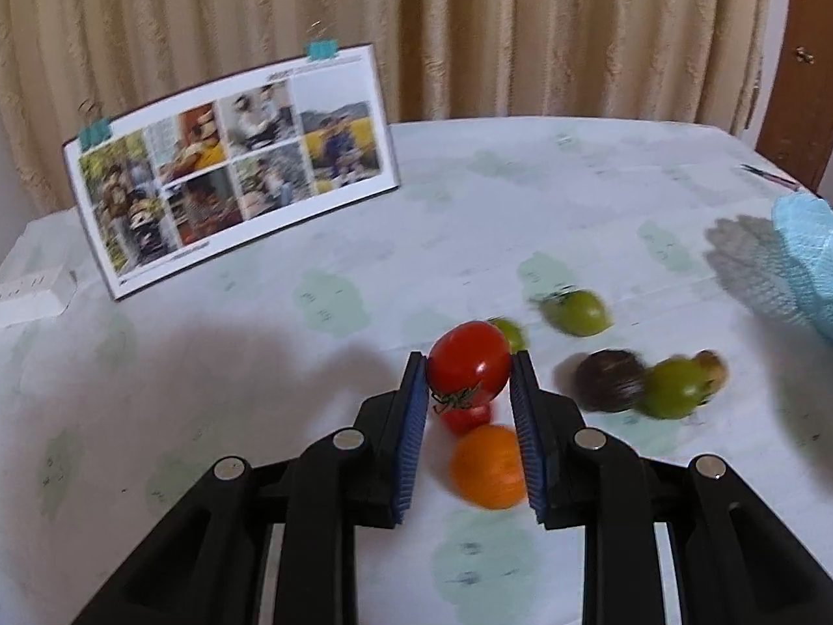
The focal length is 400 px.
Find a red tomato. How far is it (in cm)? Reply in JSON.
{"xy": [467, 367], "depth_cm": 10.0}
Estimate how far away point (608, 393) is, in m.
0.185
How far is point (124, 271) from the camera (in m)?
0.240
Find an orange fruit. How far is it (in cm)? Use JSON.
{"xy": [485, 467], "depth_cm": 14.7}
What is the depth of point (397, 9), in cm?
66.3
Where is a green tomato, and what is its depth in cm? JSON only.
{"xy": [576, 312], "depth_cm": 23.2}
